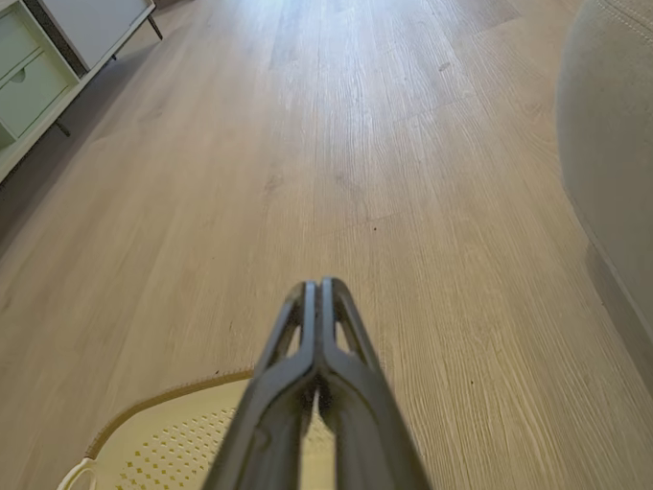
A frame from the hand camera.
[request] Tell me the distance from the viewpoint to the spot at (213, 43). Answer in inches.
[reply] 85.5
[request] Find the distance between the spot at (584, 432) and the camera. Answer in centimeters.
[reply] 49.9
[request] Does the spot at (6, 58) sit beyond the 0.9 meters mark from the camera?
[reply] Yes.
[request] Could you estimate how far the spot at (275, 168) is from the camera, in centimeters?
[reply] 112.3
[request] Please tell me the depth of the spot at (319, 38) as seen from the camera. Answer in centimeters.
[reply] 166.0
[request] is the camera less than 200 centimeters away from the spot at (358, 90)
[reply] Yes.
